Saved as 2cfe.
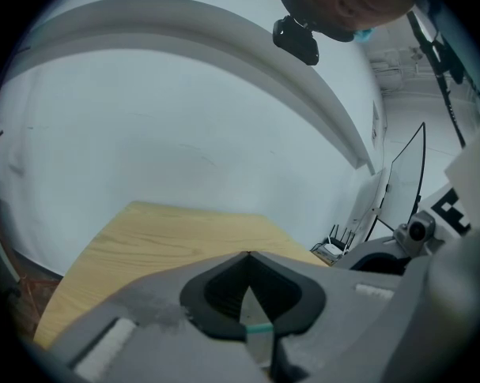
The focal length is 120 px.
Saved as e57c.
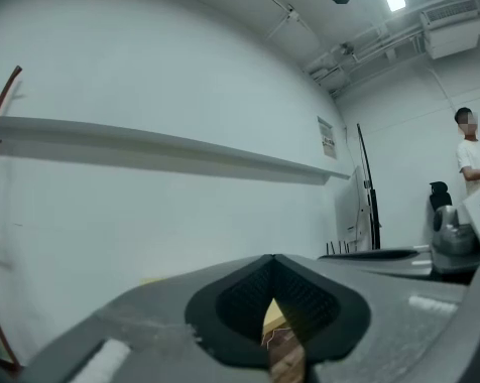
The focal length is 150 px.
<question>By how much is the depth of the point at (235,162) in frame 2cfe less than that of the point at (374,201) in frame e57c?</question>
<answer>349 millimeters</answer>
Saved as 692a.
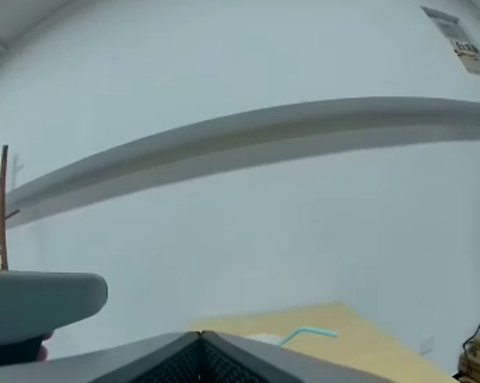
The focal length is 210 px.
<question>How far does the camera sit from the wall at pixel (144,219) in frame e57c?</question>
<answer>Approximately 767 millimeters</answer>
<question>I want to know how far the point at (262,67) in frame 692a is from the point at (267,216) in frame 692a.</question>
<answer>Approximately 582 millimeters</answer>
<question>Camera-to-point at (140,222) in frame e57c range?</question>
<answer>Approximately 759 millimeters</answer>
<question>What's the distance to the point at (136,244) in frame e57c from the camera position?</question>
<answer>Approximately 730 millimeters</answer>
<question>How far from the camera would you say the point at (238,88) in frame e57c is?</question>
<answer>Approximately 1013 millimeters</answer>
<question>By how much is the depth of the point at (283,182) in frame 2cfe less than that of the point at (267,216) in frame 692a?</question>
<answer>202 millimeters</answer>
